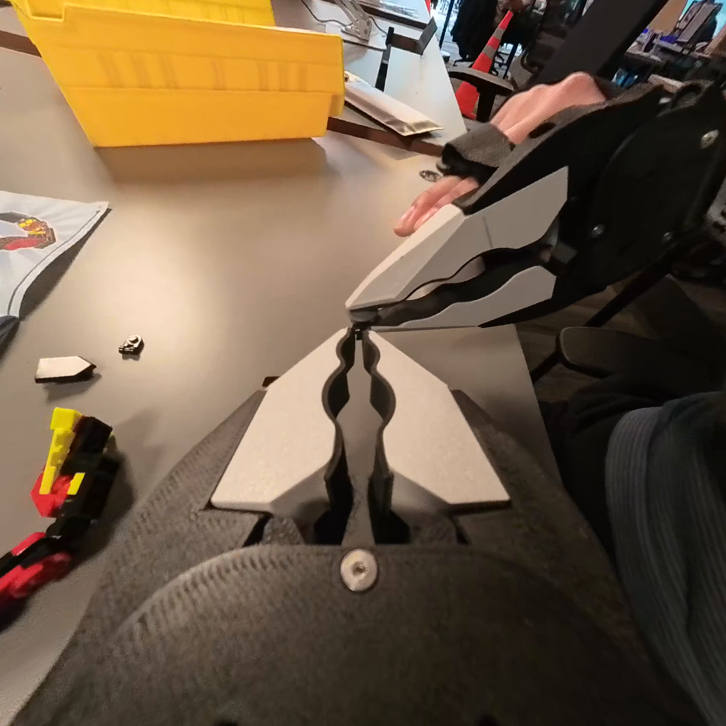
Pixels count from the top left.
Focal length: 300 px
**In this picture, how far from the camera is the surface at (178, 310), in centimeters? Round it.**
Depth: 21 centimeters.

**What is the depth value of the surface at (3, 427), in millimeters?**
The depth is 149 millimeters.

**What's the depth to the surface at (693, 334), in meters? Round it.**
Roughly 1.51 meters from the viewpoint.

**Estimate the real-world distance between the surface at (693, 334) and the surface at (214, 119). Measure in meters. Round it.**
Around 2.15 meters, point to point.

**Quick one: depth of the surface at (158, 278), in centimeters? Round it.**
Approximately 22 centimeters.

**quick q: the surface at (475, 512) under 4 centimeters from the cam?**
Nope.

